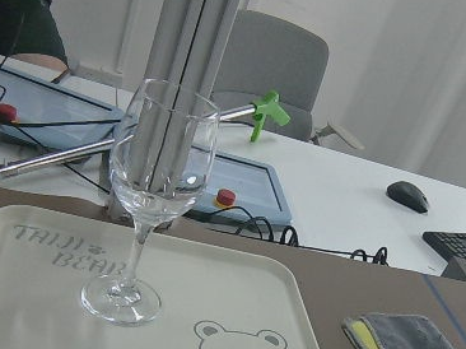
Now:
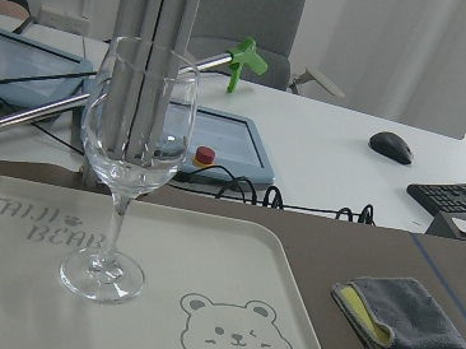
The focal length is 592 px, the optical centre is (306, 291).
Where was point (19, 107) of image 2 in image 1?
[53, 149]
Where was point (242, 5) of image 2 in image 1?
[268, 64]
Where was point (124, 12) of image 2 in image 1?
[153, 57]
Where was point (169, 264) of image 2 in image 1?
[185, 292]
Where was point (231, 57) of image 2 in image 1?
[254, 109]
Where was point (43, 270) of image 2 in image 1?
[65, 292]
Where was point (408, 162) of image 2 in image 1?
[424, 210]
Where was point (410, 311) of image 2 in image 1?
[419, 346]
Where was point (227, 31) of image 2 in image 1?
[253, 87]
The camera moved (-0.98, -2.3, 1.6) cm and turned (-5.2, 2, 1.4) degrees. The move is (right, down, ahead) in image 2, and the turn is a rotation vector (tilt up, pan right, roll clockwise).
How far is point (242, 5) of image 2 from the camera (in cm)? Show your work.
In image 1: (268, 64)
Lens distortion: small
Without the rotation = (268, 64) rotated by (5.2, -2, -1.4) degrees = (239, 0)
Parallax in y = 0 - 5 = -5 px, too small to triangulate
Depth by eye ≈ 190.2 cm
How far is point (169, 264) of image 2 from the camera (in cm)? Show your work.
In image 1: (185, 292)
Lens distortion: small
Without the rotation = (185, 292) rotated by (5.2, -2, -1.4) degrees = (162, 241)
Parallax in y = 241 - 264 = -23 px
Pixels from centre = 241 - 291 = -50 px
Depth = (focal length * move down - pixels from centre * move ahead) / parallax = (592 * (-2.3) - (-50) * 1.6) / (-23) = (-1361.6 - (-80)) / (-23) = -1281.6 / (-23) = 55.7 cm
